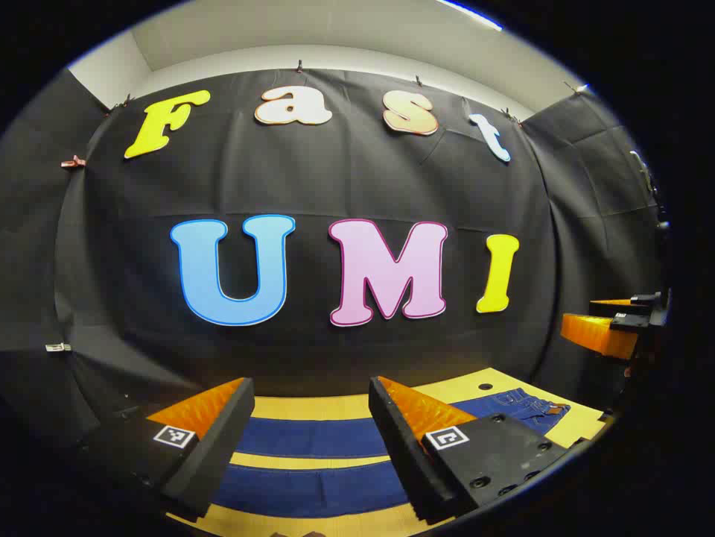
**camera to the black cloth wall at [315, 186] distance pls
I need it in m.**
Approximately 0.582m.

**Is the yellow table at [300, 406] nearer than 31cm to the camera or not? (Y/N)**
N.

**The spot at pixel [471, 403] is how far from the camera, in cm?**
The camera is 49.5cm from the spot at pixel [471, 403].

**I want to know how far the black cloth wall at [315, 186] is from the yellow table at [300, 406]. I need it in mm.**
roughly 664mm

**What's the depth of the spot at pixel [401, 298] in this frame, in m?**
Approximately 0.648m.

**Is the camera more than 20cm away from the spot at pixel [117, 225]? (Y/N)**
Y.

